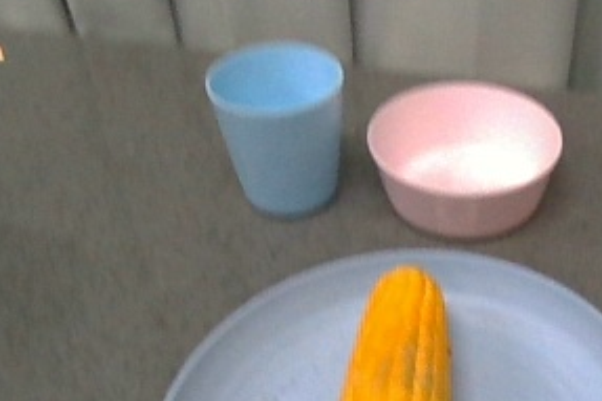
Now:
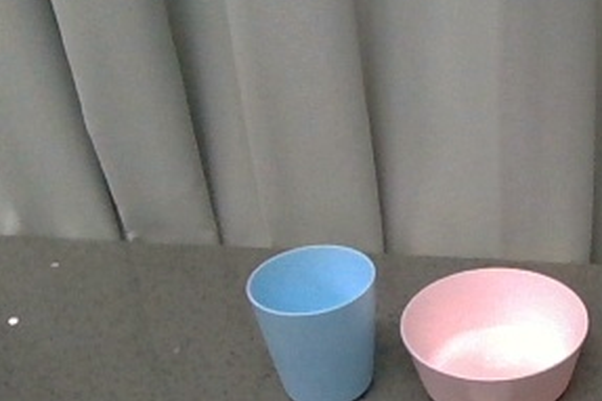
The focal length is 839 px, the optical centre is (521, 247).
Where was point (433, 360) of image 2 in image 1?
[400, 172]
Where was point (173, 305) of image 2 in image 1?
[127, 103]
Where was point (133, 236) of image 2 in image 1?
[84, 30]
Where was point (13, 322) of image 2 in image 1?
out of view
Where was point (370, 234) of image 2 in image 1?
[339, 44]
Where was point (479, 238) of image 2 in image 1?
[453, 56]
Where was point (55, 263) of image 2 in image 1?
[0, 52]
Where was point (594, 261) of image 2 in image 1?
[571, 88]
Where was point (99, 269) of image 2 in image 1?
[48, 62]
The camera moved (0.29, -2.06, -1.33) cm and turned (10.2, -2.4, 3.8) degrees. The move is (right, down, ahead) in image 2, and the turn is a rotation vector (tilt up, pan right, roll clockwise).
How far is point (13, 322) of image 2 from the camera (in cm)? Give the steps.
In image 1: out of view, so can't triangulate
Depth by eye ≈ 61.5 cm
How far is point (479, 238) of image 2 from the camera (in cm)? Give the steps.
In image 1: (453, 56)
Lens distortion: small
Without the rotation = (453, 56) rotated by (-10.2, 2.4, -3.8) degrees = (482, 212)
Shift in y = 212 − 238 = -26 px
Pixels from centre = 212 − 247 = -35 px
Depth = (focal length × move down − pixels from centre × move ahead) ÷ shift = (839 × (-2.06) − (-35) × (-1.33)) ÷ (-26) = (-1728.34 − 46.55) ÷ (-26) = -1774.89 ÷ (-26) = 68.3 cm
